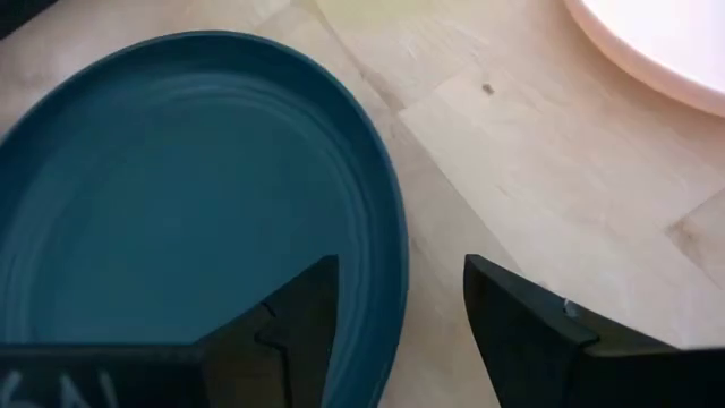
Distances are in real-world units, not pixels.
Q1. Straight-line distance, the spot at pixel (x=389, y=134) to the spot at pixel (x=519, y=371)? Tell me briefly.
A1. 0.108 m

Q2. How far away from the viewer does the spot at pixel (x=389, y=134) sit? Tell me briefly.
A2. The spot at pixel (x=389, y=134) sits about 0.158 m away.

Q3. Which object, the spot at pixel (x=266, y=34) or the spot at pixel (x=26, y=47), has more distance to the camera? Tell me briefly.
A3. I'd go with the spot at pixel (x=26, y=47).

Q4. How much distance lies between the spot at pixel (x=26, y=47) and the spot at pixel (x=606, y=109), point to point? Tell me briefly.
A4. roughly 0.322 m

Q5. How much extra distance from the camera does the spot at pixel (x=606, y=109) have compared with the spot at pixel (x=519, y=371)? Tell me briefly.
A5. 0.066 m behind.

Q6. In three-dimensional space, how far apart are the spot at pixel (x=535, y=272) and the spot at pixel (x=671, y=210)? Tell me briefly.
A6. approx 0.051 m

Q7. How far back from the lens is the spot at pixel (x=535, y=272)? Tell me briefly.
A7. 0.131 m, roughly.

